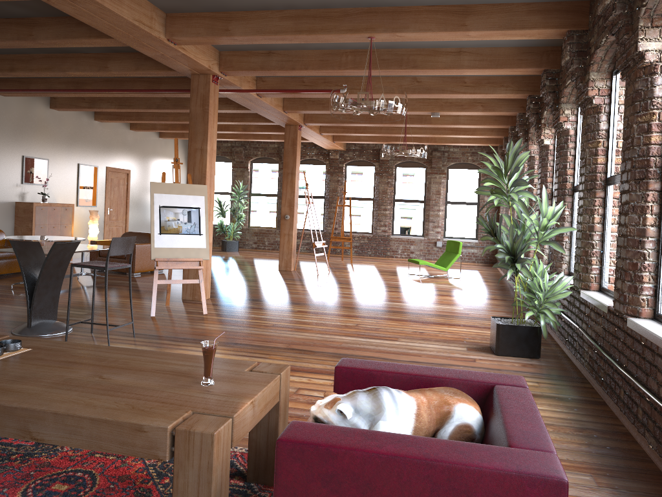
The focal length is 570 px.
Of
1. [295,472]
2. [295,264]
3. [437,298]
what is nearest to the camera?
[295,472]

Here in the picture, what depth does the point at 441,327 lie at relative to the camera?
22.3 feet

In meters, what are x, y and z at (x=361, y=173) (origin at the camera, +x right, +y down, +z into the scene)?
(0.88, -1.42, 16.86)

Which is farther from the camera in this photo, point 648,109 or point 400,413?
point 648,109

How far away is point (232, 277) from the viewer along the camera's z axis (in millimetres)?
10530

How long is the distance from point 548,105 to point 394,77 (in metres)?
2.52

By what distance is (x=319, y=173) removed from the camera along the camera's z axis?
17.1 metres

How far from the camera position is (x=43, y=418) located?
6.75ft

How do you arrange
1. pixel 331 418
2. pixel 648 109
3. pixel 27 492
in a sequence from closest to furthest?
1. pixel 331 418
2. pixel 27 492
3. pixel 648 109

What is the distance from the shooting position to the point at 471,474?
165 cm

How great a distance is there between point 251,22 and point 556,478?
5484mm

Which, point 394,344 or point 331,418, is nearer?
point 331,418

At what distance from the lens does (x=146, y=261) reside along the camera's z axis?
10440 millimetres

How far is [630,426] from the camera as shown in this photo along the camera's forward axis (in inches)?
144

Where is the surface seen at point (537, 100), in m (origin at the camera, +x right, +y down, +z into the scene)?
(2.98, -1.75, 8.26)

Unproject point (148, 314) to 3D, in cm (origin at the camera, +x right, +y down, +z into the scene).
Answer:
(-214, 109, 671)

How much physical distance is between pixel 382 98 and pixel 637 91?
2300 millimetres

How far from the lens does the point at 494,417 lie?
84.8 inches

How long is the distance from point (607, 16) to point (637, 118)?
31.6 inches

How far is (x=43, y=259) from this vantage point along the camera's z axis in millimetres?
5800

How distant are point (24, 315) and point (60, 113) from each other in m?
6.89

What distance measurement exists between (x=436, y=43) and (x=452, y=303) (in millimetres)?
3848

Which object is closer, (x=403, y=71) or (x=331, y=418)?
(x=331, y=418)
